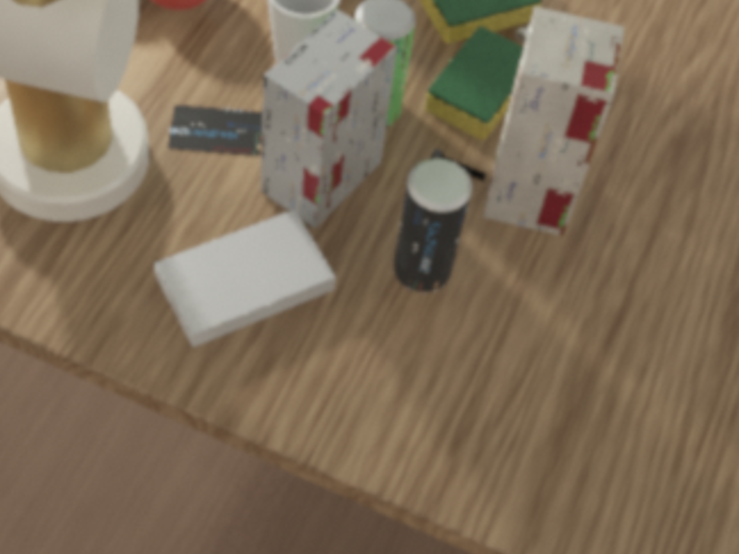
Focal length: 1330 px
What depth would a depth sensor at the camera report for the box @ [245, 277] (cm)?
115.4

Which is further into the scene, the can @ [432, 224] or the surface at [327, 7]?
surface at [327, 7]

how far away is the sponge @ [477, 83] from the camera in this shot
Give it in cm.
128.1

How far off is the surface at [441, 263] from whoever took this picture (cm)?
114.5

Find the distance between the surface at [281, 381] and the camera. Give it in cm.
112.8

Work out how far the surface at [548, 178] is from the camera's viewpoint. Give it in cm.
116.7

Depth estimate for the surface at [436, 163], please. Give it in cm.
109.6

